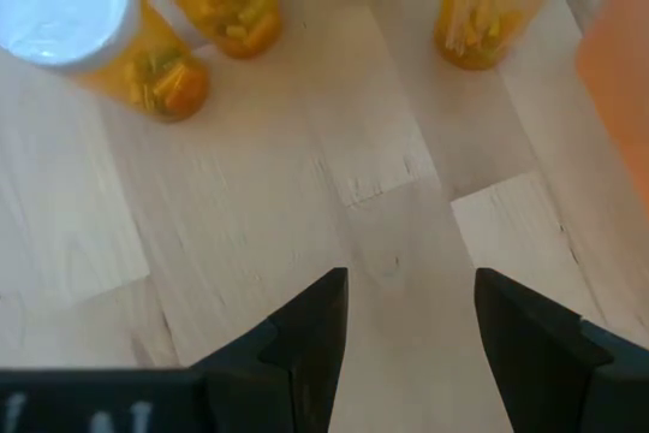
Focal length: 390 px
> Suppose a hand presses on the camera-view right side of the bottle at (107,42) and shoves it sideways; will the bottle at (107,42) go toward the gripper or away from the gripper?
away from the gripper
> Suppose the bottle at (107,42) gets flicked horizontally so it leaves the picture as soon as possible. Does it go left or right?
left
